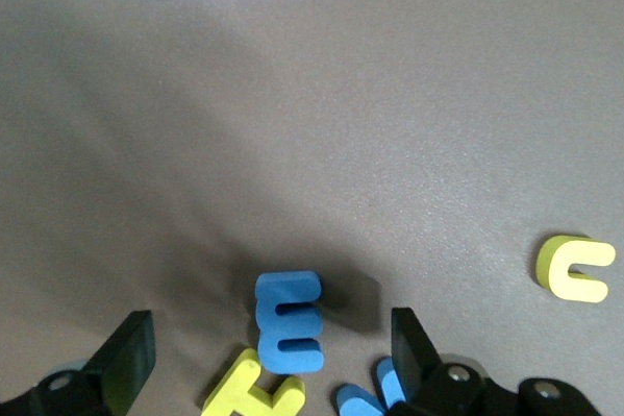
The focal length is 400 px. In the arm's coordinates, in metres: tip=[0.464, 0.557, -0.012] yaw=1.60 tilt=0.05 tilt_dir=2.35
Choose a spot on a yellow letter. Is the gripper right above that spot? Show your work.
Yellow letter: at (253, 393)
Where the gripper would land: (273, 314)
Gap right in the picture ≈ -0.008 m
Gap up in the picture ≈ -0.024 m
Picture right, in the arm's axes = (cos(yaw), sin(yaw)) = (cos(1.60), sin(1.60)) = (-0.029, 1.000)
Picture up, in the arm's axes = (-sin(yaw), cos(yaw)) = (-1.000, -0.029)
Move = gap right · picture right + gap up · picture up = -0.008 · (-0.029, 1.000) + (-0.024) · (-1.000, -0.029) = (0.024, -0.007) m
Goal = tip + move = (0.464, 0.557) + (0.024, -0.007) = (0.488, 0.550) m
Distance to move = √(0.024² + (-0.007)²) = 0.025 m
Lined up (within 0.02 m)? 0.025 ≥ 0.02, so no
